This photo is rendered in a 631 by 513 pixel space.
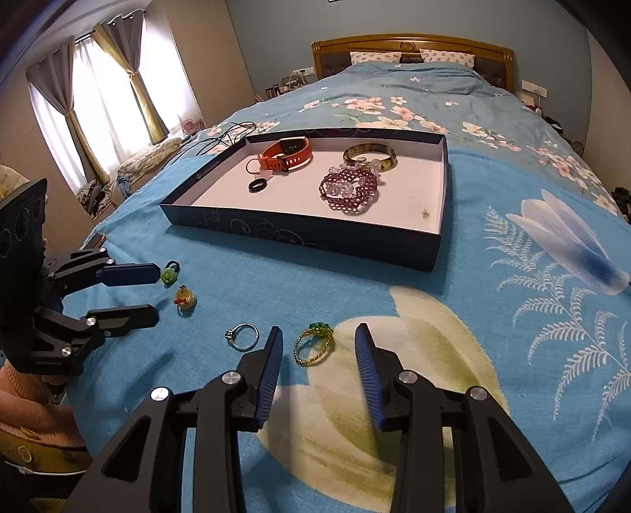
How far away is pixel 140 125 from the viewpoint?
1623mm

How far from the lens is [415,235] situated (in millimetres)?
128

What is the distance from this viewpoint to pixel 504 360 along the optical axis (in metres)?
0.10

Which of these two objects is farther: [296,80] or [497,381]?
[296,80]

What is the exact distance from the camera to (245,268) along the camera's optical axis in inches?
7.14

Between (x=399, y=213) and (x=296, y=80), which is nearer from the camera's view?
(x=399, y=213)

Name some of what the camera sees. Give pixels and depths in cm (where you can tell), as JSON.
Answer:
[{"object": "dark blue tray", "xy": [299, 236], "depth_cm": 17.5}, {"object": "yellow-orange ring", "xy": [185, 297]}, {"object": "black ring", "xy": [258, 184]}, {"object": "gold bangle", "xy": [368, 156]}, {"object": "green bead ring", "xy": [170, 272]}, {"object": "phone", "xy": [94, 240]}]

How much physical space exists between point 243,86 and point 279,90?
1.891ft

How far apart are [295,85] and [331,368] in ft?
8.96

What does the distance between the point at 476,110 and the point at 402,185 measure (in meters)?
0.92

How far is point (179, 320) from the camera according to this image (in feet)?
0.53

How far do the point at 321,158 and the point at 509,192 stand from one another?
0.733 feet

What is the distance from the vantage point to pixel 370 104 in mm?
595

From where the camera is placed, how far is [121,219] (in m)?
0.32

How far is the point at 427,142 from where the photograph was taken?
0.23m

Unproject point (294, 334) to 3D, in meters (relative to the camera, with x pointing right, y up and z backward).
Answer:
(-0.013, -0.035, -0.138)

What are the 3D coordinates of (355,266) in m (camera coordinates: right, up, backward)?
(0.026, 0.005, -0.161)

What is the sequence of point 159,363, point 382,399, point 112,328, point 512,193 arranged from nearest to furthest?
point 382,399 → point 112,328 → point 159,363 → point 512,193
